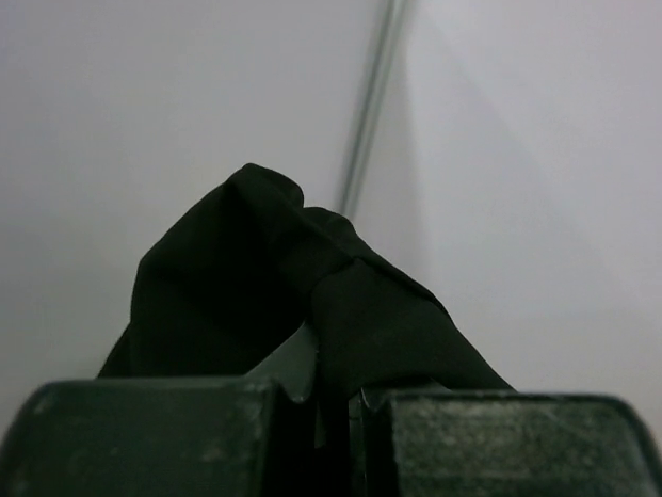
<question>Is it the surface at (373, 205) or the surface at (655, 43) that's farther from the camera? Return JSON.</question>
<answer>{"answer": "surface at (373, 205)"}</answer>
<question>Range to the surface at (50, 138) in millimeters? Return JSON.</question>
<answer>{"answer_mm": 328}</answer>
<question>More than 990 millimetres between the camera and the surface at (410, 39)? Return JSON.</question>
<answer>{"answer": false}</answer>
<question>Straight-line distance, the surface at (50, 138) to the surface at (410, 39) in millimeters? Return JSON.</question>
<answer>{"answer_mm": 522}</answer>
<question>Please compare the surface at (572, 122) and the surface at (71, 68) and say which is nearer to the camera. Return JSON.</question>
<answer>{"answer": "surface at (71, 68)"}</answer>
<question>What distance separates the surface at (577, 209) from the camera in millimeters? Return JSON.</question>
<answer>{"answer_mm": 595}</answer>
